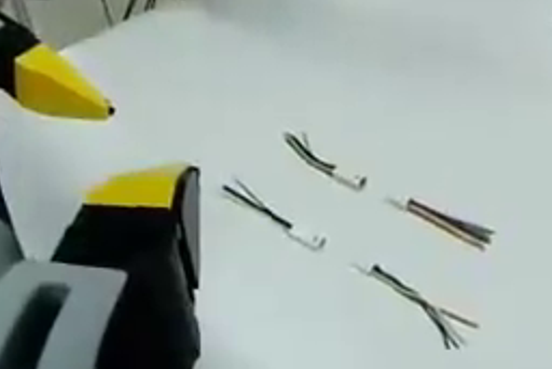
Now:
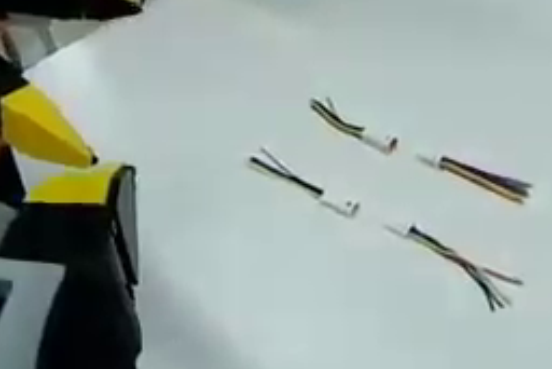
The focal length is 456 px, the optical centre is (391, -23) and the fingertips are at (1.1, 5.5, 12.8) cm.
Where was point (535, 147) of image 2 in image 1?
[500, 194]
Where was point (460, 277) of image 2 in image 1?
[419, 317]
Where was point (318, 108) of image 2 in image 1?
[292, 142]
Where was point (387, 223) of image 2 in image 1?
[351, 260]
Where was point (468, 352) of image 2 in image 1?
out of view
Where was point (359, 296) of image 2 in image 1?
[320, 328]
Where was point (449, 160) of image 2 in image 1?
[416, 203]
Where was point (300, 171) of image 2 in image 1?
[271, 203]
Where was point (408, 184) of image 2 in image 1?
[375, 224]
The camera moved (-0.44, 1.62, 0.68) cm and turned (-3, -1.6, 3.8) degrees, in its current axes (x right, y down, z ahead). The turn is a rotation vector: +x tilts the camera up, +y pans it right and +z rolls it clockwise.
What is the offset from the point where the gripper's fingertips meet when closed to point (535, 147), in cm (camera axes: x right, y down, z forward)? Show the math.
Same point in image 1: (500, 194)
Lens distortion: too large to triangulate
Estimated depth ≈ 30.2 cm
Right of the camera ≈ 10.5 cm
Down from the camera ≈ 12.4 cm
Offset = (right, down, depth) - fingertips = (10.5, 12.4, 30.2) - (1.1, 5.5, 12.8) = (9.4, 6.9, 17.4) cm
Between the fingers? no
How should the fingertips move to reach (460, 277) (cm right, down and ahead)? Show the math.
Same point in image 1: (419, 317)
Lens distortion: too large to triangulate
Estimated depth ≈ 21.8 cm
Right of the camera ≈ 3.9 cm
Down from the camera ≈ 17.2 cm
Offset = (right, down, depth) - fingertips = (3.9, 17.2, 21.8) - (1.1, 5.5, 12.8) = (2.8, 11.7, 9.0) cm
Between the fingers? no
